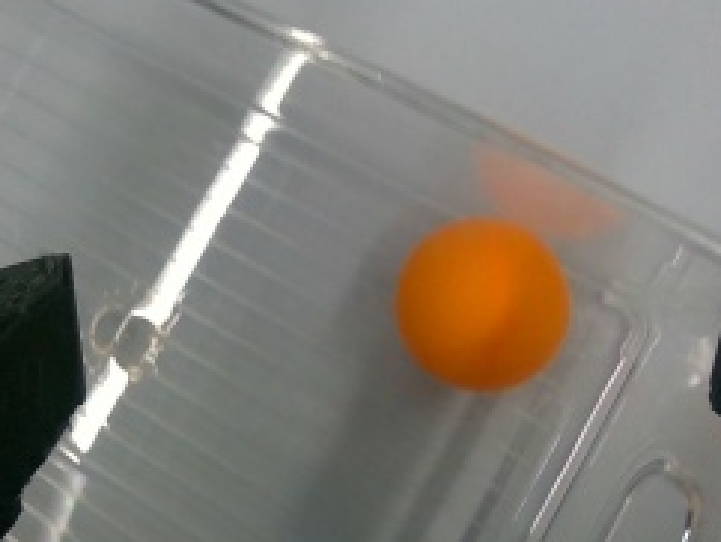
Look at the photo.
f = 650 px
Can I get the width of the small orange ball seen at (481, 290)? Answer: 3.8 cm
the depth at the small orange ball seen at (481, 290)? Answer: 13.7 cm
